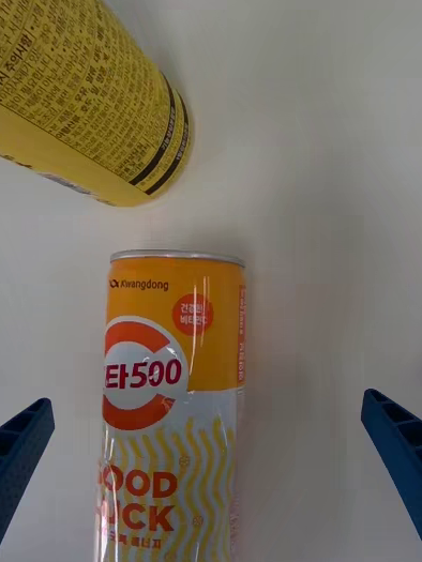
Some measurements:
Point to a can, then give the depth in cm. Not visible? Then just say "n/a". (174, 434), 13.3 cm
